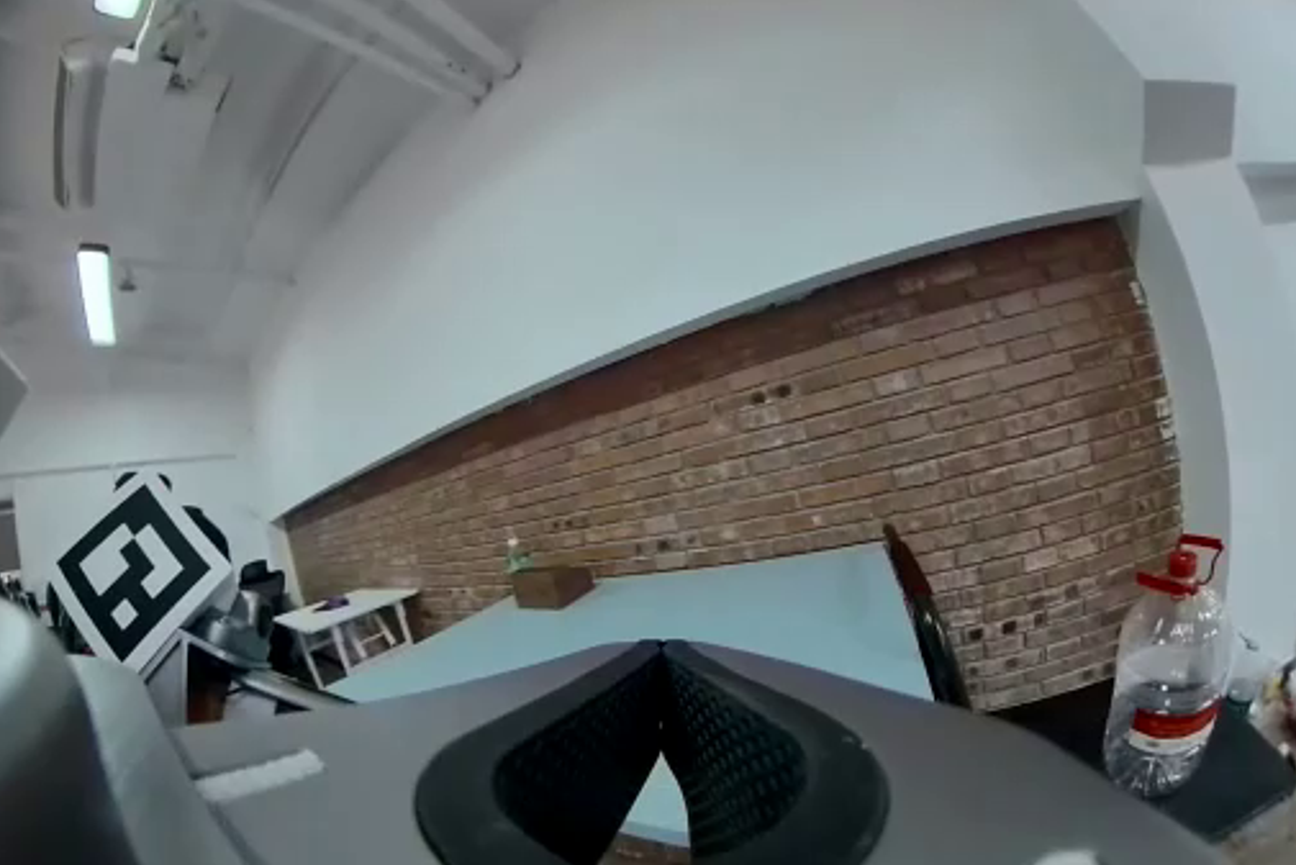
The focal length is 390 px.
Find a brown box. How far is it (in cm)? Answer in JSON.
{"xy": [540, 586], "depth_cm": 102.3}
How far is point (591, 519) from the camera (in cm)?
124.2
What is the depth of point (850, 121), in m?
0.699
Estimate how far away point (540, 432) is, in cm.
130.5
